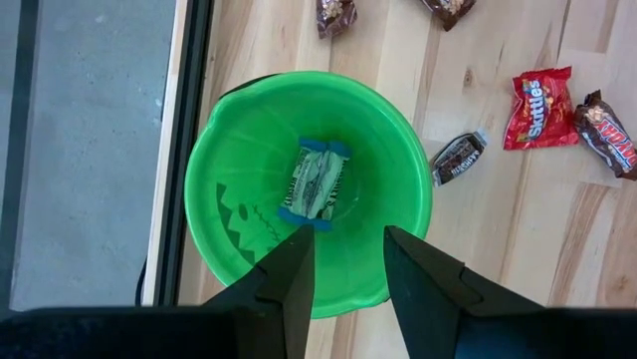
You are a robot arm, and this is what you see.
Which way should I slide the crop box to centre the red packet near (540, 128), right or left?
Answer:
right
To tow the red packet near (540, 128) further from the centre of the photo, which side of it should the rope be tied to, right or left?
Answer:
right
